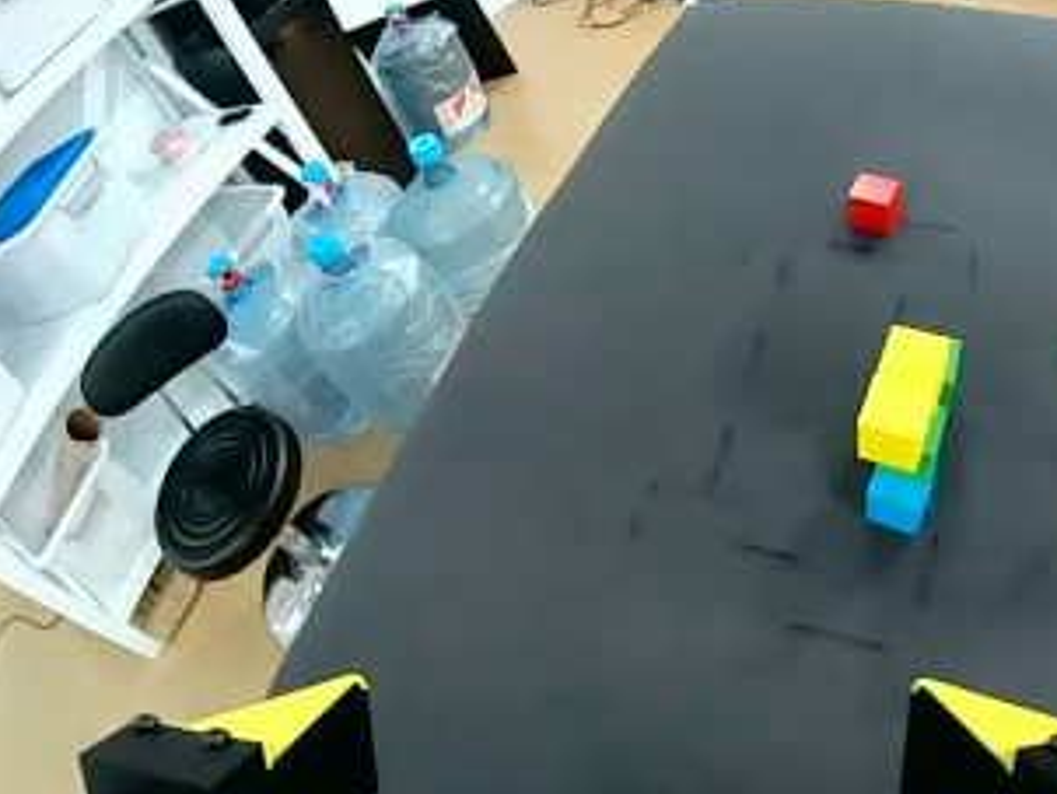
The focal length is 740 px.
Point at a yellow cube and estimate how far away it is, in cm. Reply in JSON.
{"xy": [901, 407], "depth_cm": 31.8}
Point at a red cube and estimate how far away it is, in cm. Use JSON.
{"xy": [876, 197], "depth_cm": 47.5}
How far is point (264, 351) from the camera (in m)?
1.232
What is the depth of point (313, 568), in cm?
125.0
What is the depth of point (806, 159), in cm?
55.9
